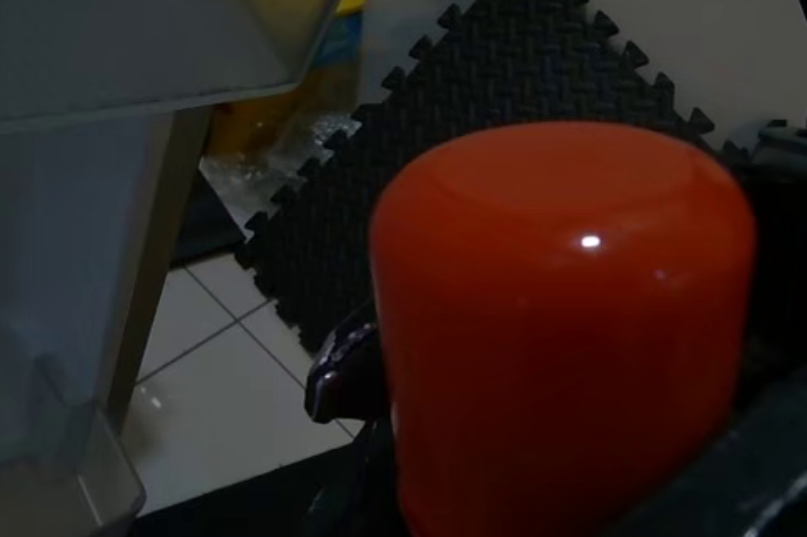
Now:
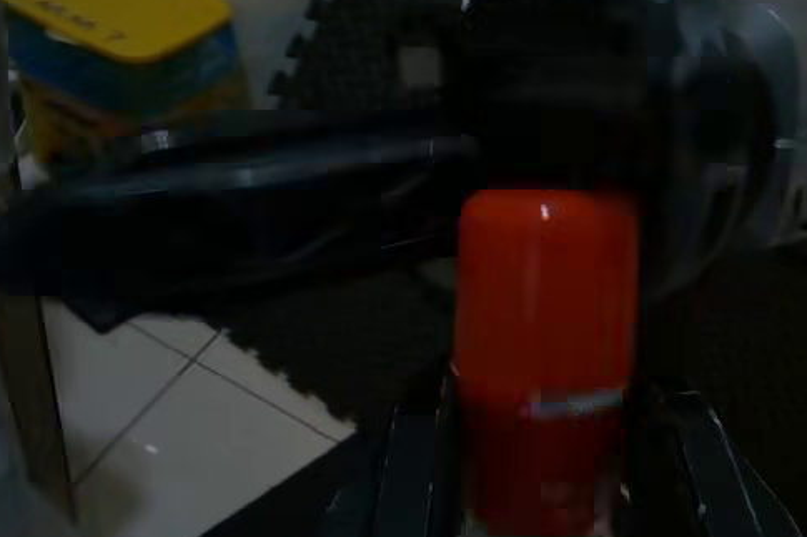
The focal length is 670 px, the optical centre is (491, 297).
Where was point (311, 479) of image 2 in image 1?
[322, 470]
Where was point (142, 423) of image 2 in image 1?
[173, 368]
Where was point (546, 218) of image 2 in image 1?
moved
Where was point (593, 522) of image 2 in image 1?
moved
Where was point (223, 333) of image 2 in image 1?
[273, 303]
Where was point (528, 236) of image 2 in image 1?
moved
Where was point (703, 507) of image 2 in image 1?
on the gripper
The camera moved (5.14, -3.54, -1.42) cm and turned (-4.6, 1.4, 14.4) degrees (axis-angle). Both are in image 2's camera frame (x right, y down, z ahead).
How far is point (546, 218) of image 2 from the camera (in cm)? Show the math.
Same point in image 1: it moved, so can't triangulate
Depth by eye ~ 8.3 cm
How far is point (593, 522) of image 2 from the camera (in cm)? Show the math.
Same point in image 1: it moved, so can't triangulate
Depth by eye ~ 9.0 cm
